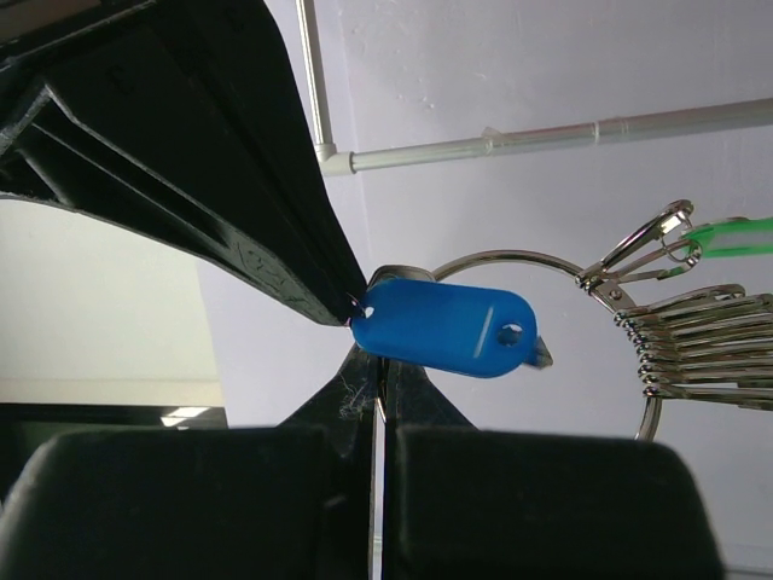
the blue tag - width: 2.1 cm
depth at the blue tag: 11.5 cm
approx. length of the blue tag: 4.3 cm
